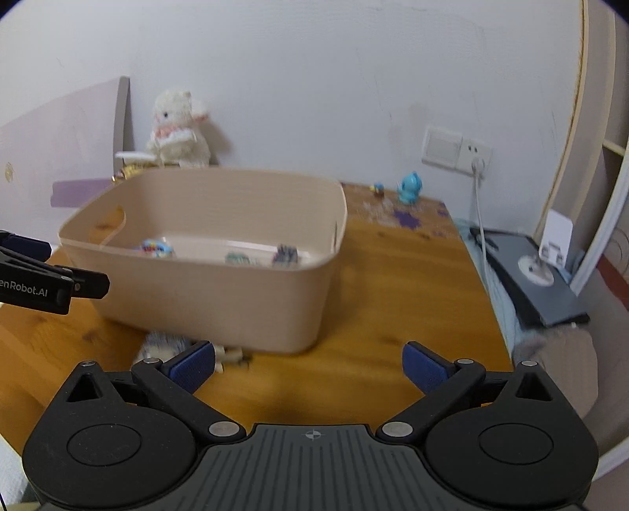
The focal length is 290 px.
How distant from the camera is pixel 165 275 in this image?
0.670 feet

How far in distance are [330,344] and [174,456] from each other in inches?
10.16

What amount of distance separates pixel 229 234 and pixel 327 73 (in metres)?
0.426

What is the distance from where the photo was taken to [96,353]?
24.5 centimetres

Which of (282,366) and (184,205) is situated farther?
(184,205)

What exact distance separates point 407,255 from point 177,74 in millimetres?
687

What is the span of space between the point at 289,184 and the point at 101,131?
2.156 ft

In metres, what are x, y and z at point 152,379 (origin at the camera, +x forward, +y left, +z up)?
(0.075, 0.049, -0.031)

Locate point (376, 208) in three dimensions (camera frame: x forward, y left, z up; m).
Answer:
(0.574, -0.125, 0.134)

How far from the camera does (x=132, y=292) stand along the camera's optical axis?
22.4 cm

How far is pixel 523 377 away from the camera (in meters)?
0.072

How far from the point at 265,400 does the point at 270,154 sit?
588 mm

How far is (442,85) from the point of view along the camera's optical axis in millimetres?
500

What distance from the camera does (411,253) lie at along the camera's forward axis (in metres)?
0.452

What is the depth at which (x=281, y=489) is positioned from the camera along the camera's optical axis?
0.132ft

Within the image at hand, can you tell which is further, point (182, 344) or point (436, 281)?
point (436, 281)

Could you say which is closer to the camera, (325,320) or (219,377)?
(219,377)

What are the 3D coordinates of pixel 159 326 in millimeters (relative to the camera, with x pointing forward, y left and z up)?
(254, 150, -49)

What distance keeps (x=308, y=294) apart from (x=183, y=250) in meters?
0.261

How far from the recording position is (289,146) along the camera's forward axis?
0.646 metres

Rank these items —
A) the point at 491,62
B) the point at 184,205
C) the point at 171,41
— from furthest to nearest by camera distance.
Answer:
1. the point at 171,41
2. the point at 491,62
3. the point at 184,205

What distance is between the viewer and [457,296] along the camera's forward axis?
37.5cm

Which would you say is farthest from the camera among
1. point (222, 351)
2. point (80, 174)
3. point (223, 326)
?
point (80, 174)
